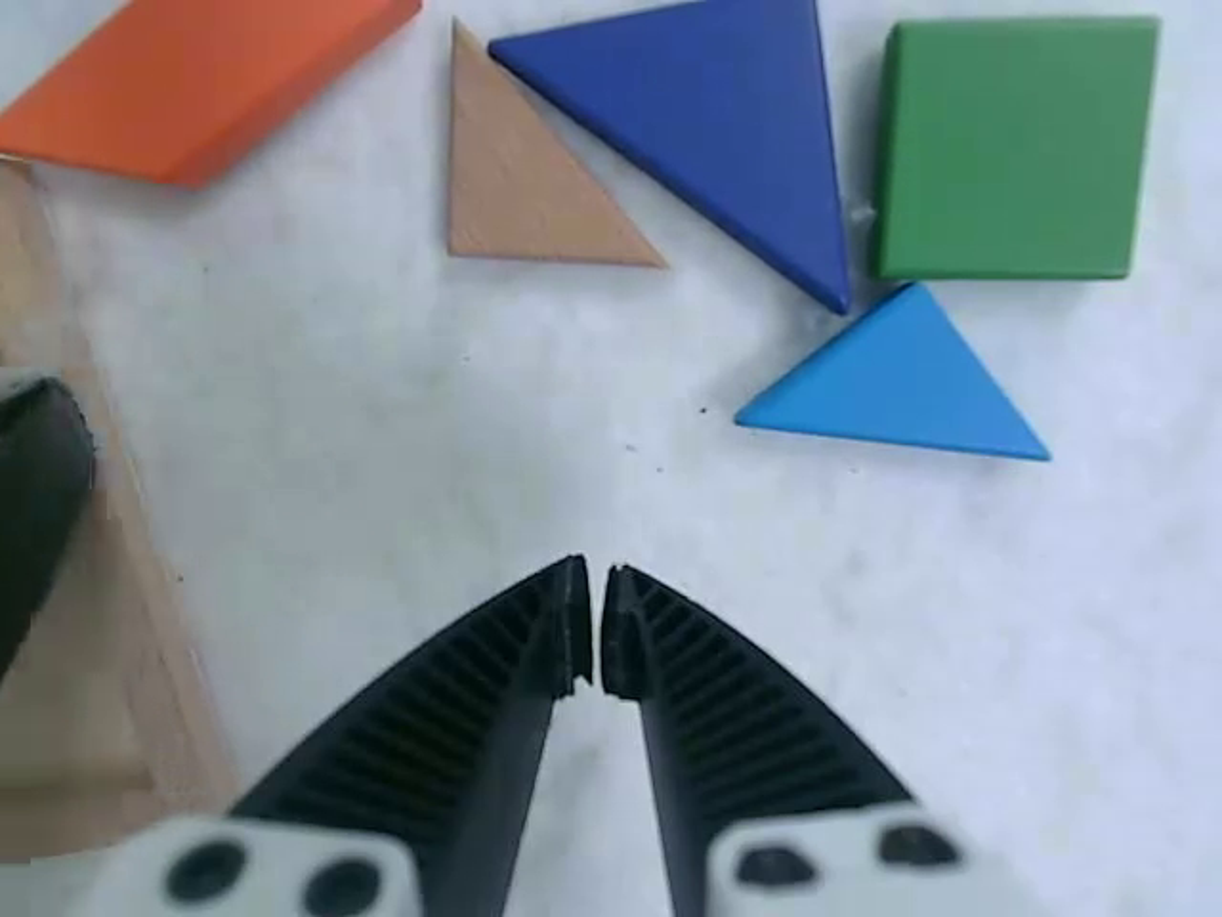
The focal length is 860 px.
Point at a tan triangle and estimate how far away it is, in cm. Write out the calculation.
Position in the image: (516, 191)
Edges: (447, 235), (562, 141)
Apparent span = sqrt((562 - 447)^2 + (235 - 141)^2) = 149 px
Actual span ≈ 2.3 cm
Distance from the camera = focal length * actual span / apparent span = 860 * 2.3 / 149 = 13.3 cm
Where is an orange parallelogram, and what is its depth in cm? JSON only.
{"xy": [191, 77], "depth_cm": 12.8}
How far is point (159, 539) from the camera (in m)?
0.154
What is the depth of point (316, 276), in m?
0.142
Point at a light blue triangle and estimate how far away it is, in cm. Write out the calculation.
Position in the image: (900, 381)
Edges: (891, 444), (910, 285)
Apparent span = sqrt((910 - 891)^2 + (444 - 285)^2) = 160 px
Actual span ≈ 2.4 cm
Distance from the camera = focal length * actual span / apparent span = 860 * 2.4 / 160 = 12.9 cm
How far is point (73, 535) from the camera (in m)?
0.148
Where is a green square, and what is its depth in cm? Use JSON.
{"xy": [1014, 144], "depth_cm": 12.2}
